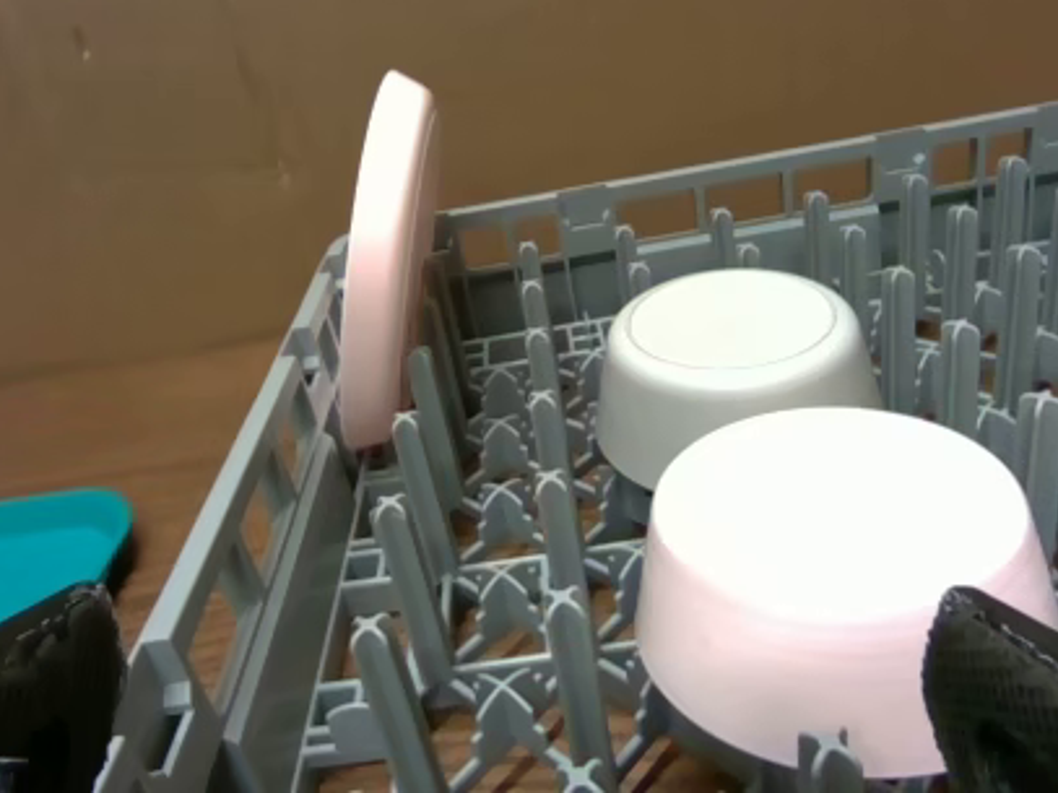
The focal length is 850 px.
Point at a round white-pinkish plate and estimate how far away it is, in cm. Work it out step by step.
Pixel: (391, 222)
Opposite edges: (367, 444), (407, 78)
Span in pixels = sqrt((407 - 367)^2 + (444 - 78)^2) = 368 px
Physical span ≈ 15.8 cm
Depth = focal length * physical span / span in pixels = 850 * 15.8 / 368 = 36.5 cm
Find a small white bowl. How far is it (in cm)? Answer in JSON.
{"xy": [835, 510], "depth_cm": 22.4}
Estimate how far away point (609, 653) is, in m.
0.297
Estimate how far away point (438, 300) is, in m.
0.440
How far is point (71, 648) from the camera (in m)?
0.085
